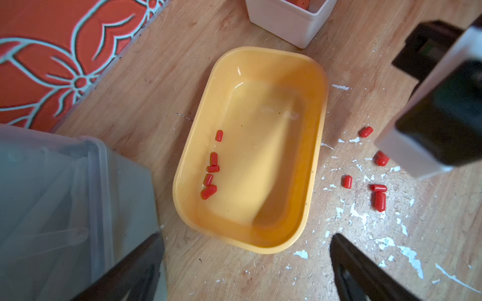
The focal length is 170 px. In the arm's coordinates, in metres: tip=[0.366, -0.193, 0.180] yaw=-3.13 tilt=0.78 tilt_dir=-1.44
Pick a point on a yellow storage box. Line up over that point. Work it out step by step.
Yellow storage box: at (260, 145)
Going straight down, the gripper lands at: (256, 218)
Offset right in the image ~ 0.010 m
Offset up in the image ~ 0.104 m
Image right, in the arm's axes = (cos(yaw), sin(yaw)) = (cos(-3.13), sin(-3.13)) = (-1.000, -0.012)
Image up, in the arm's axes = (-sin(yaw), cos(yaw)) = (0.012, -1.000)
Move = offset right * image right + offset up * image up = 0.010 * (-1.000, -0.012) + 0.104 * (0.012, -1.000) = (-0.009, -0.104) m
Target = tip + move = (0.366, -0.193) + (-0.009, -0.104) = (0.357, -0.297) m
Distance to move = sqrt((-0.009)**2 + (-0.104)**2) = 0.104 m
Already lined up (within 0.02 m)? 0.104 >= 0.02, so no
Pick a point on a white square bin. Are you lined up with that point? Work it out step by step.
White square bin: at (287, 25)
Going straight down, the gripper lands at: (256, 218)
Offset right in the image ~ 0.063 m
Offset up in the image ~ 0.298 m
Image right, in the arm's axes = (cos(yaw), sin(yaw)) = (cos(-3.13), sin(-3.13)) = (-1.000, -0.012)
Image up, in the arm's axes = (-sin(yaw), cos(yaw)) = (0.012, -1.000)
Move = offset right * image right + offset up * image up = 0.063 * (-1.000, -0.012) + 0.298 * (0.012, -1.000) = (-0.059, -0.299) m
Target = tip + move = (0.366, -0.193) + (-0.059, -0.299) = (0.307, -0.492) m
Distance to move = sqrt((-0.059)**2 + (-0.299)**2) = 0.305 m
Lined up (within 0.02 m)? 0.305 >= 0.02, so no
